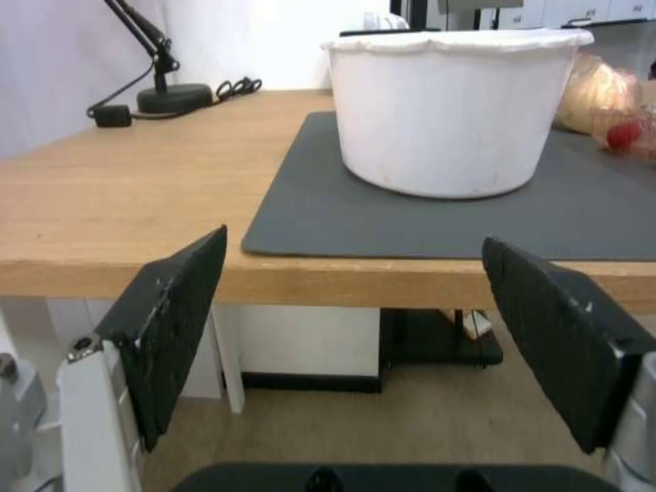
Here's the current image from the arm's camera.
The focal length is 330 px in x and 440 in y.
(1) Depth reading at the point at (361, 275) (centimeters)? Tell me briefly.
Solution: 21.8 cm from the camera.
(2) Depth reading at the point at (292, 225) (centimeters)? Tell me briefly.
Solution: 26.0 cm from the camera.
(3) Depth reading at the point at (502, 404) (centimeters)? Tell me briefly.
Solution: 106.8 cm from the camera.
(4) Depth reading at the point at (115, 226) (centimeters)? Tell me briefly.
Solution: 27.6 cm from the camera.
